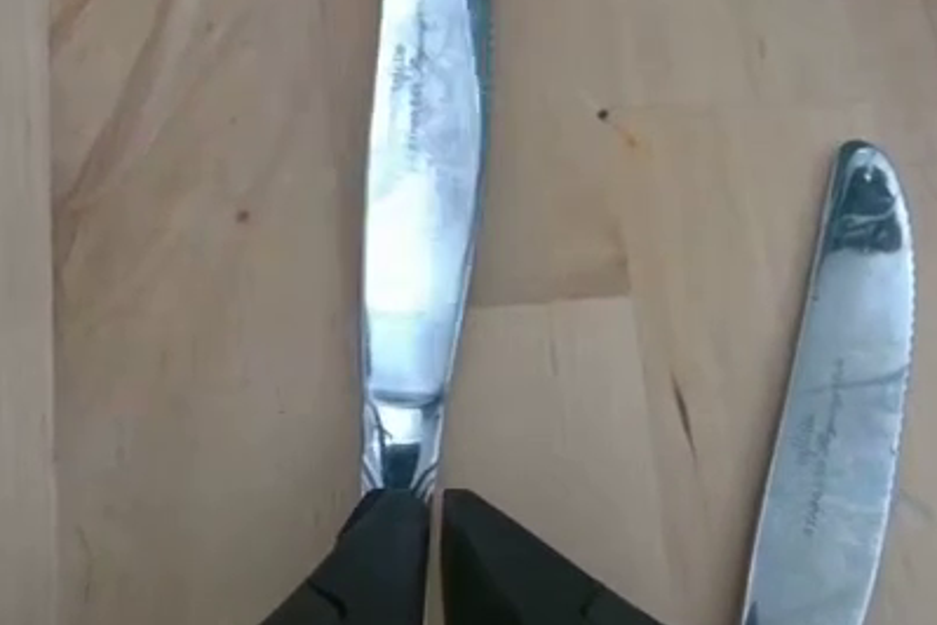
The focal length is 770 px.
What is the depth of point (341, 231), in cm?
12.3
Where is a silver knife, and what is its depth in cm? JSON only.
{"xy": [428, 125], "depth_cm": 11.9}
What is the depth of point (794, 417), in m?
0.12
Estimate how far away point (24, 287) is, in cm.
12.0
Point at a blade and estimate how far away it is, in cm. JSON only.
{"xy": [830, 487], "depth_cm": 11.7}
